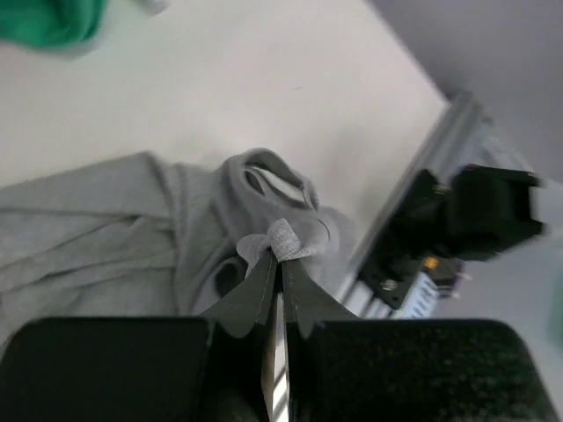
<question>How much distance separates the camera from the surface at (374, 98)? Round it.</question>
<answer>That's 48 centimetres.</answer>
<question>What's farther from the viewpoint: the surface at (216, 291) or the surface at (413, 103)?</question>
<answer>It's the surface at (413, 103).</answer>
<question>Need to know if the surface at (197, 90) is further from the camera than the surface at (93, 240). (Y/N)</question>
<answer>Y.</answer>
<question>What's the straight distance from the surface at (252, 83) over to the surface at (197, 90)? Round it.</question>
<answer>About 7 centimetres apart.</answer>
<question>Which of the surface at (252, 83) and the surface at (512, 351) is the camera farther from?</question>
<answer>The surface at (252, 83) is the more distant one.</answer>
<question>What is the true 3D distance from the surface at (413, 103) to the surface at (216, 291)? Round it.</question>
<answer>Looks like 41 centimetres.</answer>
